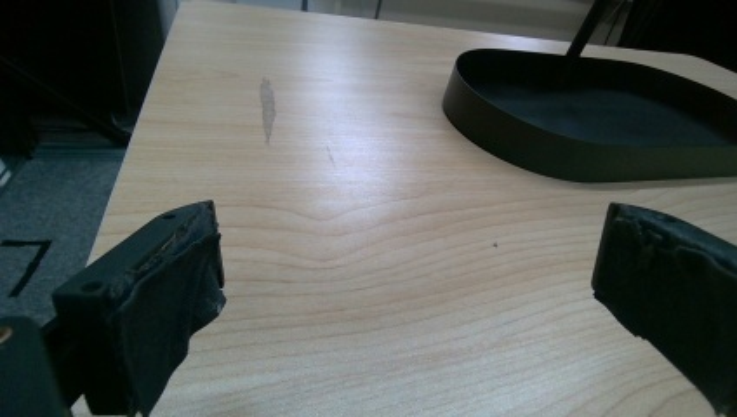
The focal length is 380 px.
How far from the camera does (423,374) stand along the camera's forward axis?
0.438 ft

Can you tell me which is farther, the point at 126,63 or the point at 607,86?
the point at 126,63

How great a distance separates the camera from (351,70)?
331mm

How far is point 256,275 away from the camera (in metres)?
0.15

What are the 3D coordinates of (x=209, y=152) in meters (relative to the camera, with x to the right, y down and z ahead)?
(-0.089, -0.032, 0.210)

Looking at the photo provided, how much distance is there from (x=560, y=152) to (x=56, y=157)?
4.902 ft

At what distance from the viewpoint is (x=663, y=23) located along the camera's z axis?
4.043 feet

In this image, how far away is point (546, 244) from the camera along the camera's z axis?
19.9cm

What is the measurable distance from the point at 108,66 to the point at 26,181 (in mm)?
418

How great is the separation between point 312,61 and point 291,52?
0.02 m

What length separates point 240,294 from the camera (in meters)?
0.15

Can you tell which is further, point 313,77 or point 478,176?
point 313,77

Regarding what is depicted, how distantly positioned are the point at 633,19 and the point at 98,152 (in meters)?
1.88

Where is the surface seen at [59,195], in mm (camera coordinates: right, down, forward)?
(-904, -39, 1095)

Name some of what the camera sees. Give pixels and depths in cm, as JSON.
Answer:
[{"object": "tray", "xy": [522, 152], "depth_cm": 24.8}]

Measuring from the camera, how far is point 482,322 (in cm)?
15.4

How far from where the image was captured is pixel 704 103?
355 mm

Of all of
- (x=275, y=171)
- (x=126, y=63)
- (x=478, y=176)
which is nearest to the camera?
(x=275, y=171)
